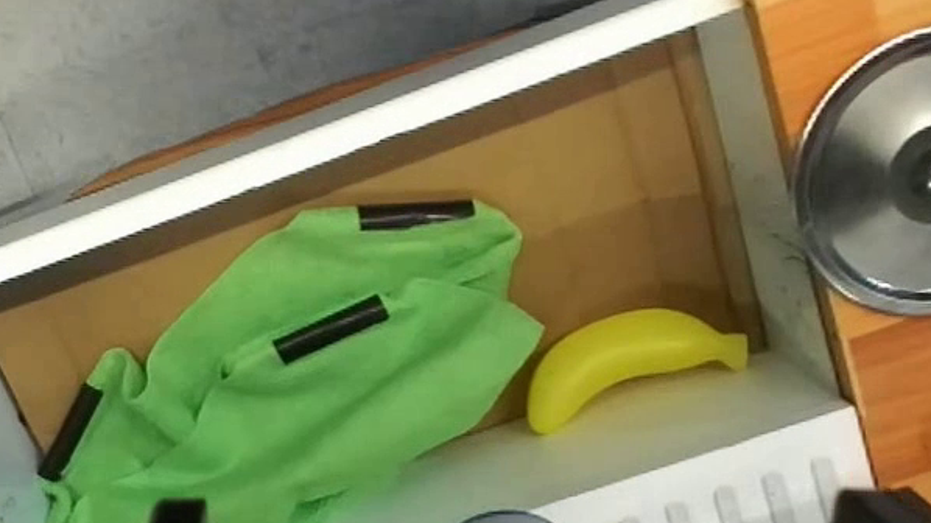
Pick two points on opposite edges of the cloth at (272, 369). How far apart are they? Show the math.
Physical span ≈ 11.1 cm
Endpoints: (215, 282), (350, 489)
Span in pixels = √((350 − 215)² + (489 − 282)²) = 247 px
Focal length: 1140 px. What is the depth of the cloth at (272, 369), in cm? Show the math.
Distance = focal length × physical span ÷ span in pixels = 1140 × 11.1 ÷ 247 = 51.2 cm
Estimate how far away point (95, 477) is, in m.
0.54
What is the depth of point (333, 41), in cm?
93.6
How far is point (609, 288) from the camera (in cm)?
50.9
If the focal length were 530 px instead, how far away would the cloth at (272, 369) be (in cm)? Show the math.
Distance = focal length × physical span ÷ span in pixels = 530 × 11.1 ÷ 247 = 23.8 cm
